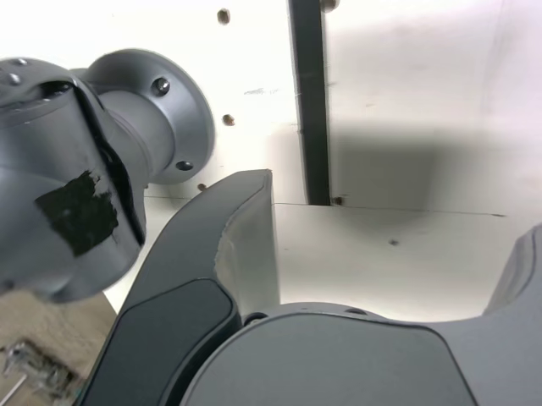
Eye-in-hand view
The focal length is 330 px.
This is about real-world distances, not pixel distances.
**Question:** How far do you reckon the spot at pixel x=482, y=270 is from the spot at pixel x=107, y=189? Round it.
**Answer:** around 11 inches

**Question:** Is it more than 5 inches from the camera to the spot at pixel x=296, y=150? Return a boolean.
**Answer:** true

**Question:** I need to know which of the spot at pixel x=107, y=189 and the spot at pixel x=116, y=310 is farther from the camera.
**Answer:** the spot at pixel x=116, y=310

